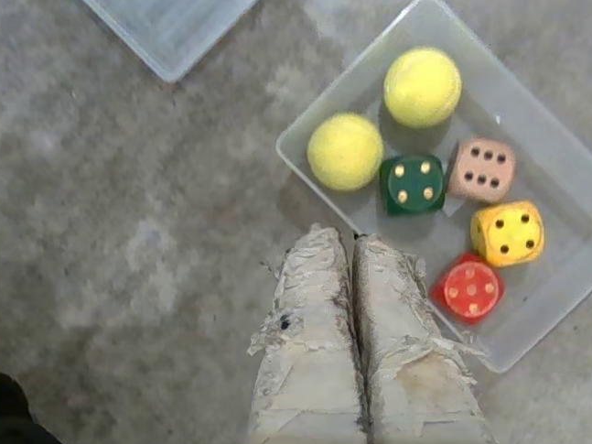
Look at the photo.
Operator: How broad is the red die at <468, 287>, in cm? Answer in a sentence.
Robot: Width-wise, the red die at <468, 287> comes in at 5.0 centimetres.
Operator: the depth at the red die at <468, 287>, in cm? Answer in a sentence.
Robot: The distance between the lens and the red die at <468, 287> is 49.2 centimetres.
